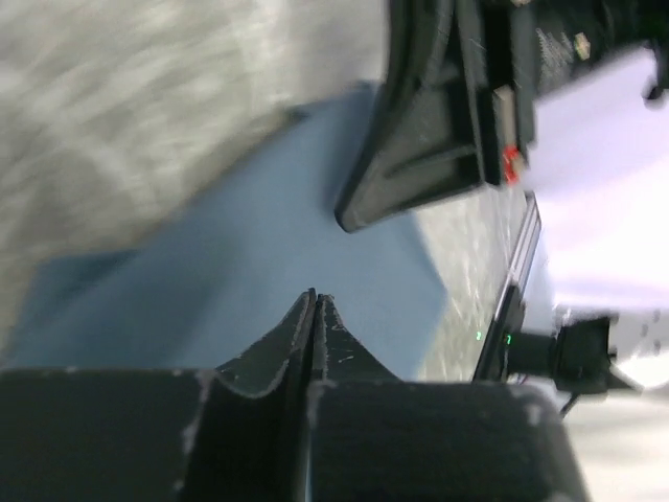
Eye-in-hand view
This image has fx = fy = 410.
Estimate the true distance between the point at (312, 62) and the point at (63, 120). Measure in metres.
0.155 m
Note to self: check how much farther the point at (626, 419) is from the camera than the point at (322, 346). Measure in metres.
1.203 m
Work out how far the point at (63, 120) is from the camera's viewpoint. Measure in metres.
0.151 m
